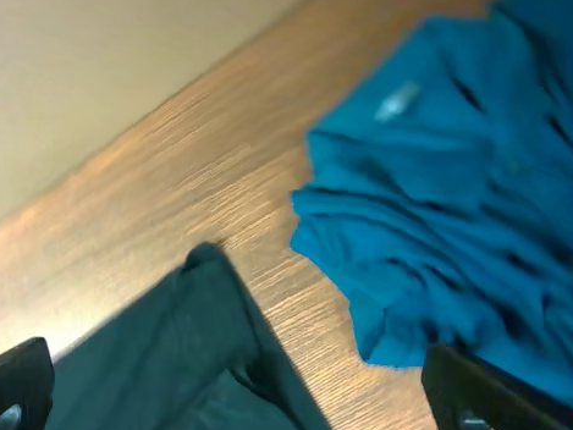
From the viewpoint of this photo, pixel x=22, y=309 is 38.3 cm away.
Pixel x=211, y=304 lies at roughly 33.9 cm from the camera.
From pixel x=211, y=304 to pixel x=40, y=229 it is 22.3 cm.
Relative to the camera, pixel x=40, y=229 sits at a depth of 40.7 cm.
